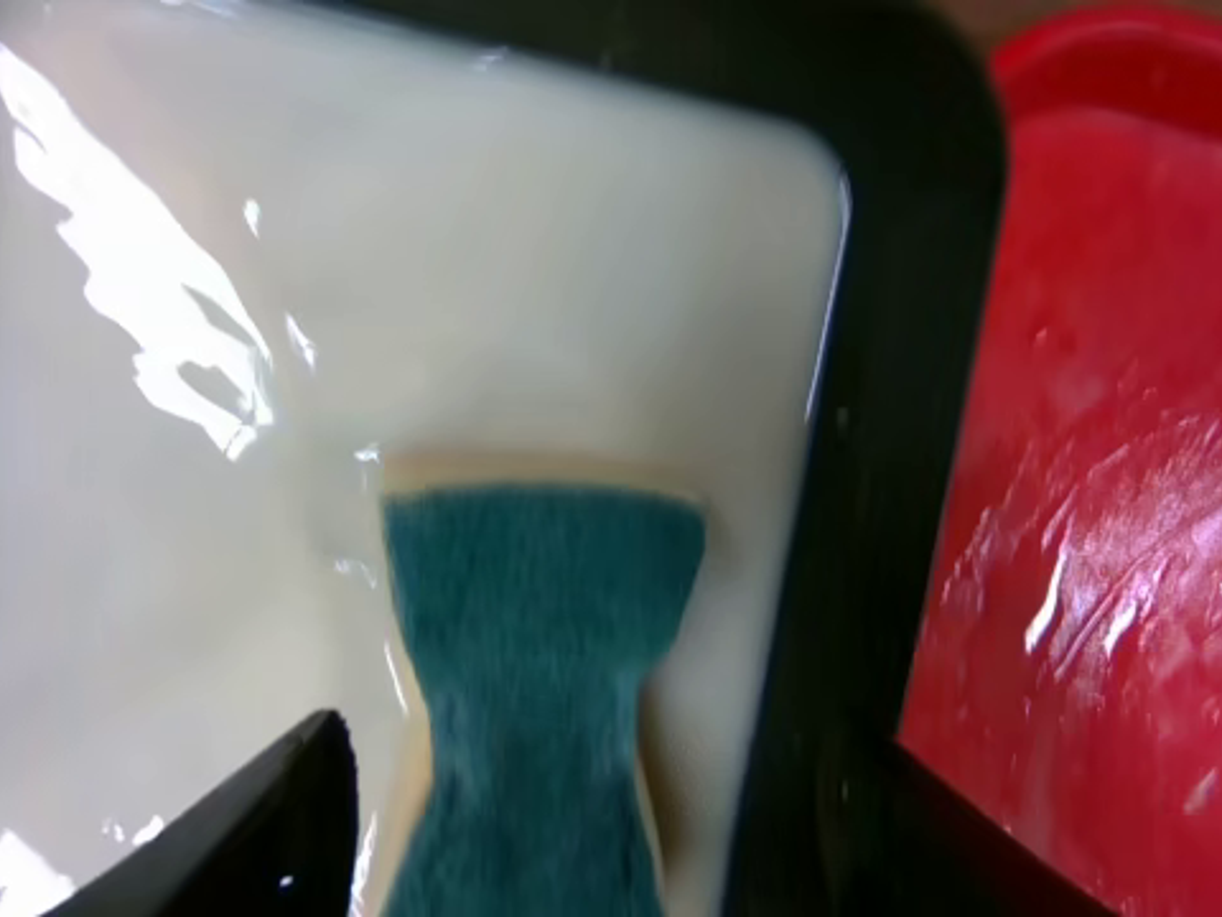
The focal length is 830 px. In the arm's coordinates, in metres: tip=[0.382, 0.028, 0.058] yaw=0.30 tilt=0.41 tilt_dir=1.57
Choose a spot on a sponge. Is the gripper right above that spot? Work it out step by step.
Sponge: pixel (546, 561)
Spot straight below the gripper: (552, 653)
Offset right in the image ≈ -0.001 m
Offset up in the image ≈ 0.015 m
Image right, in the arm's axes = (cos(yaw), sin(yaw)) = (cos(0.30), sin(0.30)) = (0.955, 0.296)
Image up, in the arm's axes = (-sin(yaw), cos(yaw)) = (-0.296, 0.955)
Move = offset right × image right + offset up × image up = -0.001 × (0.955, 0.296) + 0.015 × (-0.296, 0.955) = (-0.005, 0.014) m
Target = tip + move = (0.382, 0.028) + (-0.005, 0.014) = (0.377, 0.042) m
Length of the move = √((-0.005)² + 0.014²) = 0.015 m
Lined up (within 0.02 m)? 0.015 < 0.02, so yes
